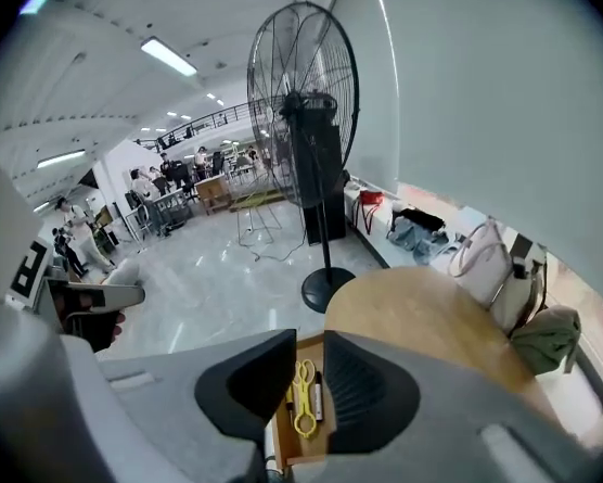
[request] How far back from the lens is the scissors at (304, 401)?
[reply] 34.2 centimeters
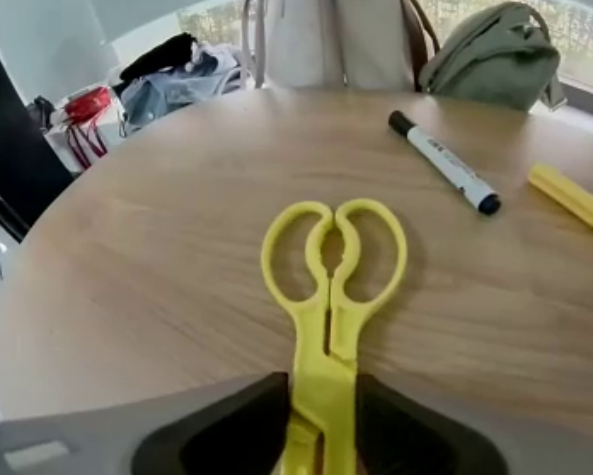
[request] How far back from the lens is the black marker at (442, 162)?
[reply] 17.3 centimeters
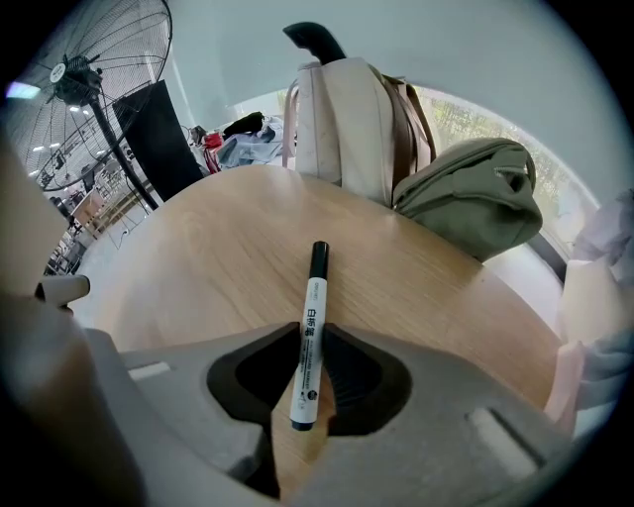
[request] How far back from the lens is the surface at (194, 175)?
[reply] 99.3 centimeters
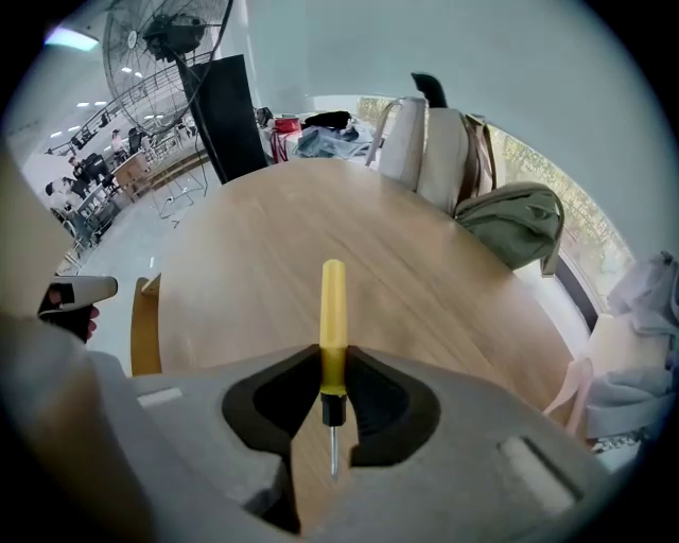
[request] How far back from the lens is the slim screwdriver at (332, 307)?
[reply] 11.7 centimeters
